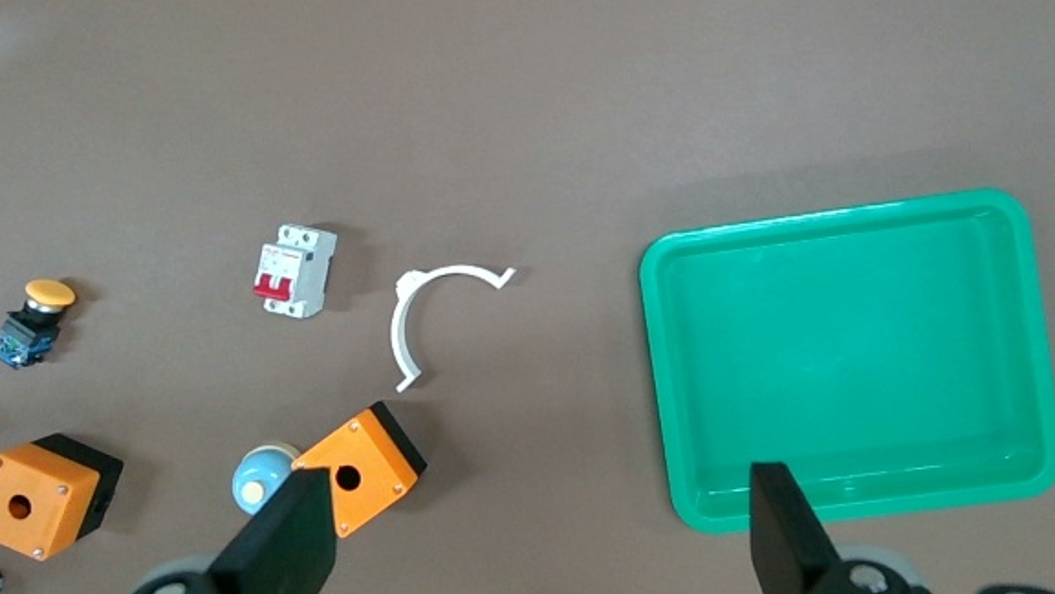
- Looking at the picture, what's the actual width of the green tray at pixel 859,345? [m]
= 0.328
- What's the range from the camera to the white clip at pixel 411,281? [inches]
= 25.4
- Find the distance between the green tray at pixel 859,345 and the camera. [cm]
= 62.2
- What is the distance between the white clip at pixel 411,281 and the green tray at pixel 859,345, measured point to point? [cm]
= 40.5
